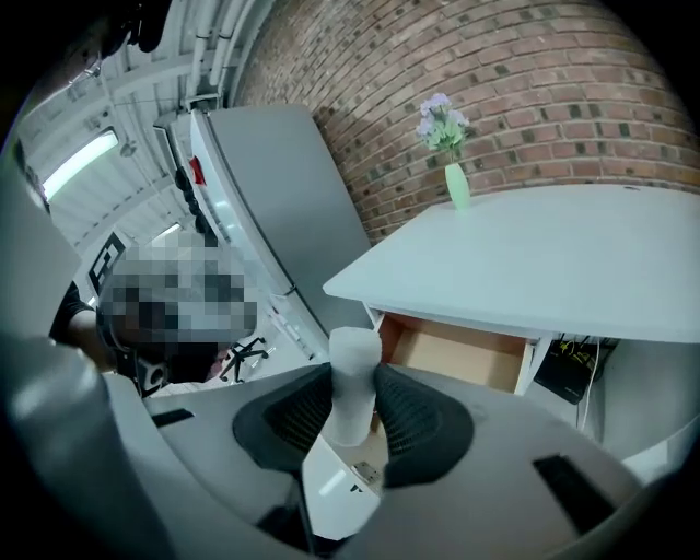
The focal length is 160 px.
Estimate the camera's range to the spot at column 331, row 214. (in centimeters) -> 79.6 cm
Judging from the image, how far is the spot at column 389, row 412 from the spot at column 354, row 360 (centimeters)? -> 3.2 cm
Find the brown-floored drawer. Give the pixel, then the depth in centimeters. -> column 461, row 354, 31.6 cm
